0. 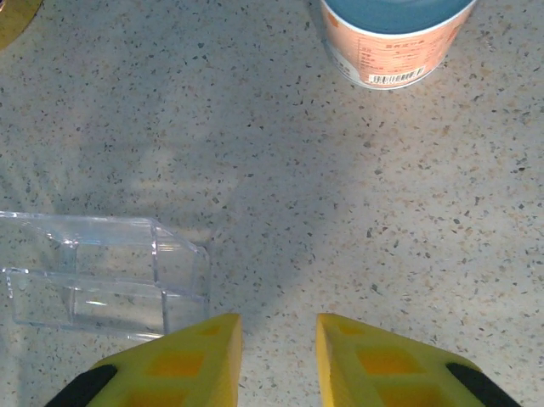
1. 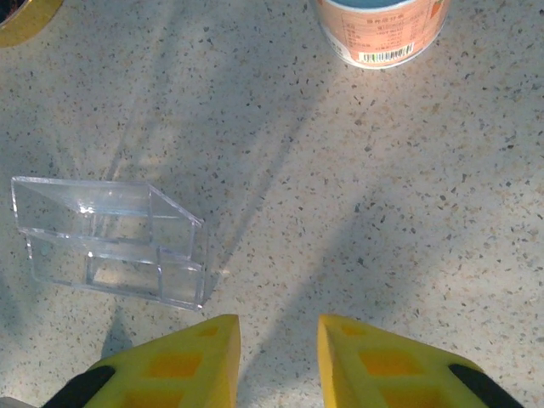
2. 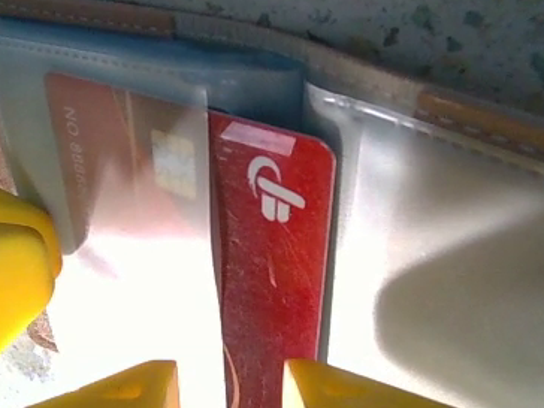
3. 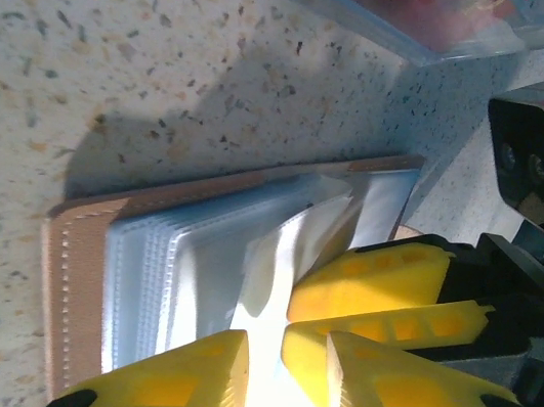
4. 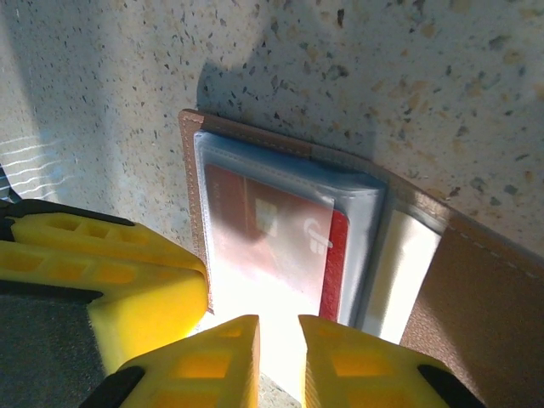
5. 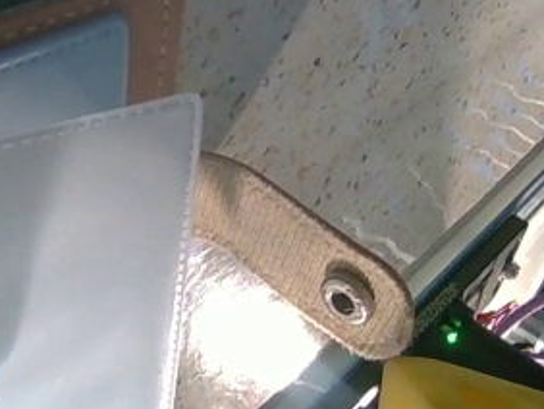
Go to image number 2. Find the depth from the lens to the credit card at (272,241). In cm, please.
9.0
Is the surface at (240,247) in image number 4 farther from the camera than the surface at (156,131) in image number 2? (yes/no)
Yes.
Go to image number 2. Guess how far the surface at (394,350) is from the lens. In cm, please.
9.1
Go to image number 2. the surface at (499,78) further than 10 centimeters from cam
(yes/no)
No.
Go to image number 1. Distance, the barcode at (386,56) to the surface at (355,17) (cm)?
4.2
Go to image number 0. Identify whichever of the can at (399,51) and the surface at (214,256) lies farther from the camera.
surface at (214,256)
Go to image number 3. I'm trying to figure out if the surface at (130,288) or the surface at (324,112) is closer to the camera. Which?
surface at (130,288)
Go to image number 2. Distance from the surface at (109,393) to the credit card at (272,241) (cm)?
3.2
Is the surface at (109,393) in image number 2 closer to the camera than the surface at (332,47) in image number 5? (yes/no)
Yes.
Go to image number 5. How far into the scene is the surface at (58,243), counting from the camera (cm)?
9.8
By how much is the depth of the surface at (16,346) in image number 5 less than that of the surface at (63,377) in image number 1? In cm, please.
16.2
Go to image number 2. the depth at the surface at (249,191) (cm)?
8.8
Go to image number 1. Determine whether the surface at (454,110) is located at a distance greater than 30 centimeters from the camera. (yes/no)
No.
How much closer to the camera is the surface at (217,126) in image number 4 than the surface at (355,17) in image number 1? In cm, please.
3.0
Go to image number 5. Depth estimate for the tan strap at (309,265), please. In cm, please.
12.9
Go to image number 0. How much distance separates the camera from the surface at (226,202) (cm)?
21.6
